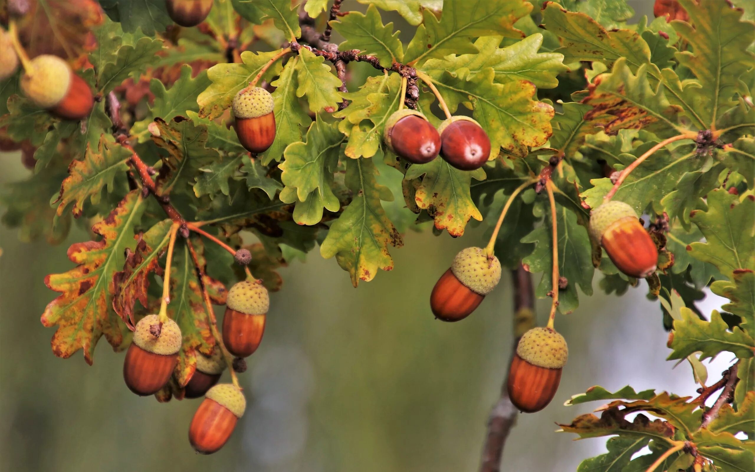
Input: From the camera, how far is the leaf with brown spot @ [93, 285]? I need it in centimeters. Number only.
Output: 32.6
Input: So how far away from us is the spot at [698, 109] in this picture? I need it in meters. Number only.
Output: 0.313
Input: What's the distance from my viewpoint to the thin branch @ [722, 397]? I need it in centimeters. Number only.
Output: 31.8
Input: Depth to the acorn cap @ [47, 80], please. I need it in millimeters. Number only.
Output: 288
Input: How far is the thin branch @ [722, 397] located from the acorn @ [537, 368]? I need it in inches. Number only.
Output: 2.3
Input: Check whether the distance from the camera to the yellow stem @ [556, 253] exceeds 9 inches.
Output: Yes
